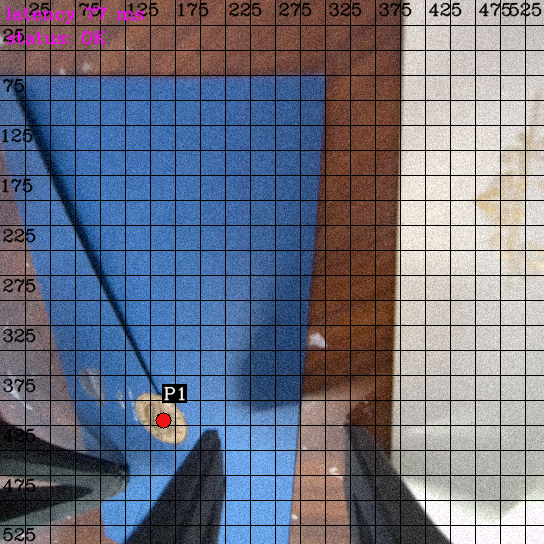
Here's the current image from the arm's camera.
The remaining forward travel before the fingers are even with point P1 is 2.7 cm.
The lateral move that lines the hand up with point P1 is 4.5 cm left.
